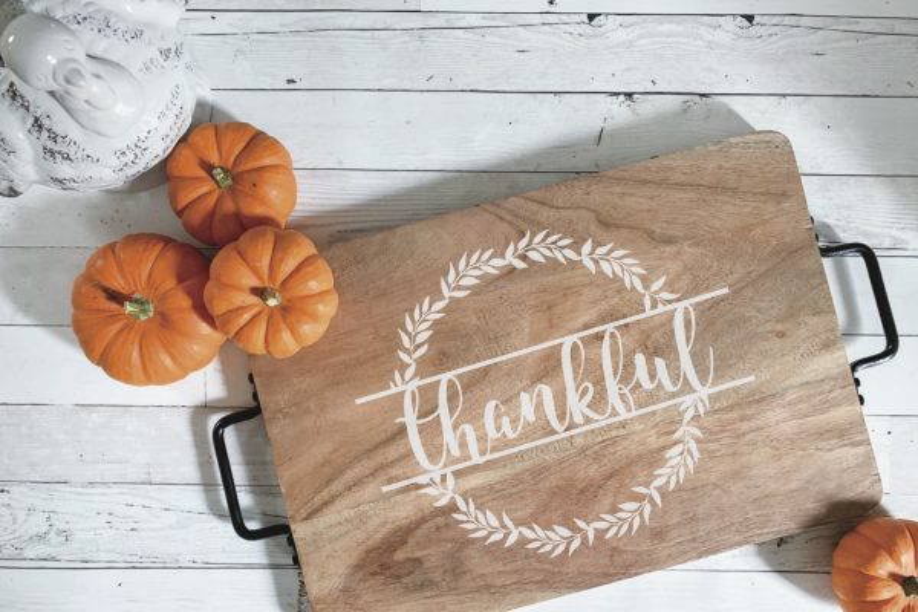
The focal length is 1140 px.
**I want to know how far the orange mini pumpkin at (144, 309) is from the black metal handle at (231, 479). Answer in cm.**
About 12.5 cm.

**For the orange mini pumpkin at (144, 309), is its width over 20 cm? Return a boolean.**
False

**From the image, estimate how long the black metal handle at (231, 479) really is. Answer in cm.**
About 7.8 cm.

